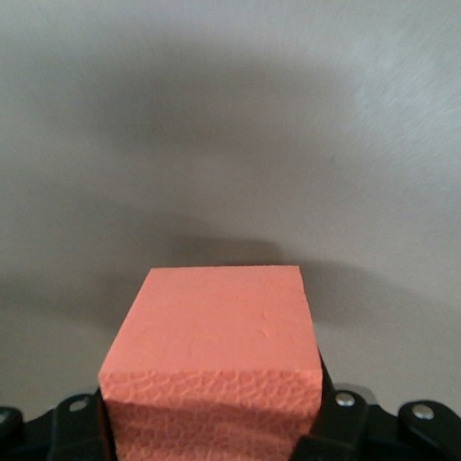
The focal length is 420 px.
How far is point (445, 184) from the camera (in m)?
0.181
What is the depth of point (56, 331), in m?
0.220
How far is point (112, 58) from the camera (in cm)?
18.1
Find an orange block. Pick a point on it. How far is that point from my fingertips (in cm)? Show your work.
Where the fingertips would meet: at (223, 358), depth ~ 16.4 cm
Orange block: at (211, 377), depth ~ 11.4 cm
Ahead = object depth - fingertip depth = 11.4 - 16.4 = -5.0 cm
Right of the fingertips ~ 0.0 cm
Down from the fingertips ~ -1.3 cm
Straight-line distance = sqrt(ahead**2 + right**2 + down**2) = sqrt((-5.0)**2 + 0.0**2 + (-1.3)**2) = 5.2 cm
